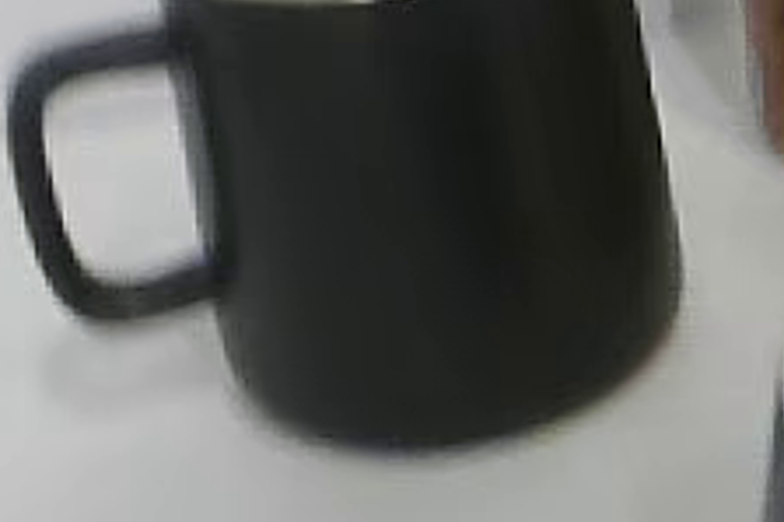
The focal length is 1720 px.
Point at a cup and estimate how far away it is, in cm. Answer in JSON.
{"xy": [397, 29], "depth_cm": 27.0}
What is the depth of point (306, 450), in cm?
31.1
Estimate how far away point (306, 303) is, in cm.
29.6
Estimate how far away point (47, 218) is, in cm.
30.4
